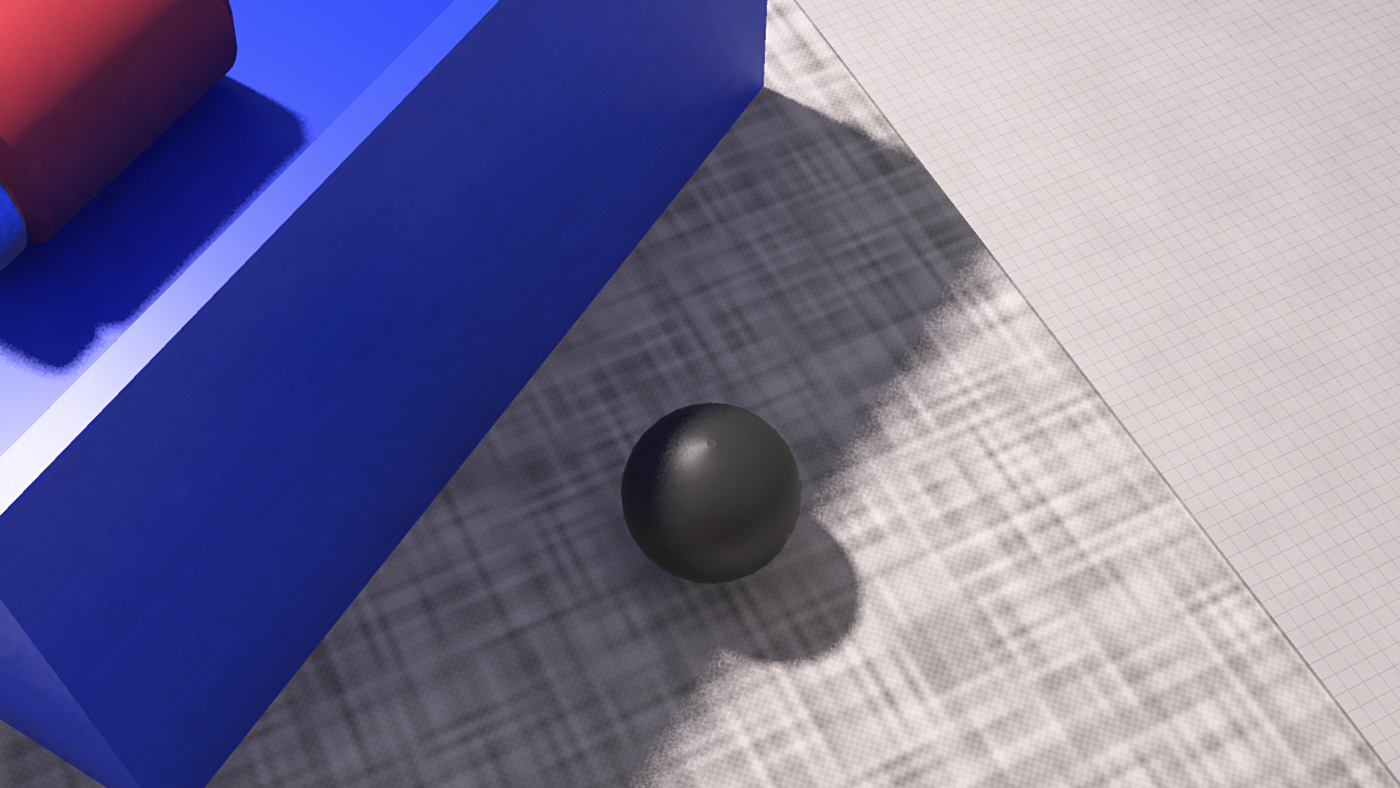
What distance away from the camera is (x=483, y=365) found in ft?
1.279

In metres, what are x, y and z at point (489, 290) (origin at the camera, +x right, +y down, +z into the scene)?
(-0.048, -0.024, 0.375)

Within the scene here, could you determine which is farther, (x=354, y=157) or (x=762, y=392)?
(x=762, y=392)

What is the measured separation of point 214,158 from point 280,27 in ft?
0.178

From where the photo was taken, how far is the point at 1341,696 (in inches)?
40.52

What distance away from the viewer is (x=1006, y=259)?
1234 mm

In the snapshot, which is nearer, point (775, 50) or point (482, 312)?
point (482, 312)

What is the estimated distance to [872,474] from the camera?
402 mm

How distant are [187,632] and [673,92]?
185mm

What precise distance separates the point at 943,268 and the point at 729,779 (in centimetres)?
15.6

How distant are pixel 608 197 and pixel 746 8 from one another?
0.232ft

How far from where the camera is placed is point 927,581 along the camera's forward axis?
1.261 feet

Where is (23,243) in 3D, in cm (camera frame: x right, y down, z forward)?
(-17.2, -3.8, 41.6)

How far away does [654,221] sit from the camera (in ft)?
1.469

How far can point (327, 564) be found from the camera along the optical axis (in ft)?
1.187

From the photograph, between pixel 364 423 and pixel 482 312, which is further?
pixel 482 312

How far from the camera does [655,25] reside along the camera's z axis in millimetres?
394
